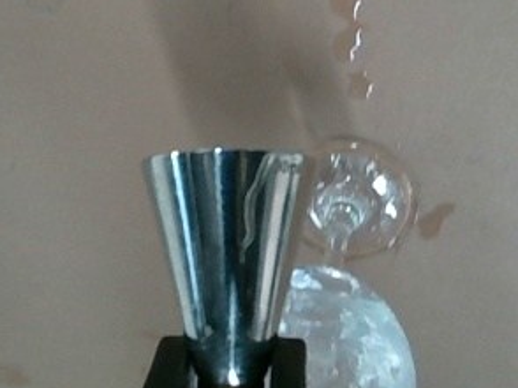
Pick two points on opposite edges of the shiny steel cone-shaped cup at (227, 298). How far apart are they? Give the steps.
Actual size ~ 5.0 cm
Endpoints: (227, 150), (227, 385)
Apparent size = 385 - 150 = 235 px
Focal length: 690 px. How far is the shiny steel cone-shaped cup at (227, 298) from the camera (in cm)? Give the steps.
Distance from the camera = focal length * actual size / apparent size = 690 * 5.0 / 235 = 14.7 cm
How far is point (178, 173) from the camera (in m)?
0.14
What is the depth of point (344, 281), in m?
0.37
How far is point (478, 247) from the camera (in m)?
0.36
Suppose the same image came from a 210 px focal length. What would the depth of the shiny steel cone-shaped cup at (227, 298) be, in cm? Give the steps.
Distance from the camera = focal length * actual size / apparent size = 210 * 5.0 / 235 = 4.5 cm
